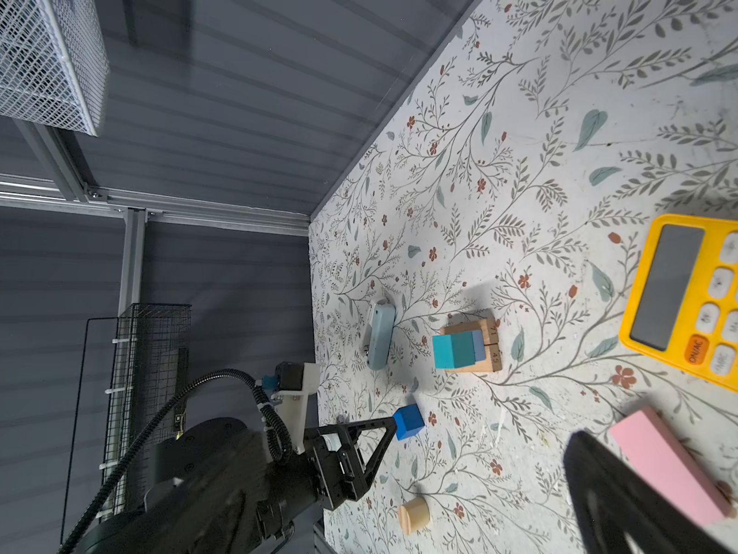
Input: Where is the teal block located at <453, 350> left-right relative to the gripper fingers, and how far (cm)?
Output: Right 4 centimeters.
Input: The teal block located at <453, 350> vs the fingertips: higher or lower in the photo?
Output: Higher.
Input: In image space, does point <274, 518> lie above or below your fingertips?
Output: Below.
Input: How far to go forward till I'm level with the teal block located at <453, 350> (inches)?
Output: 7 inches.
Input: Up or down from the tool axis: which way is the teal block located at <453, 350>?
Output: Down.
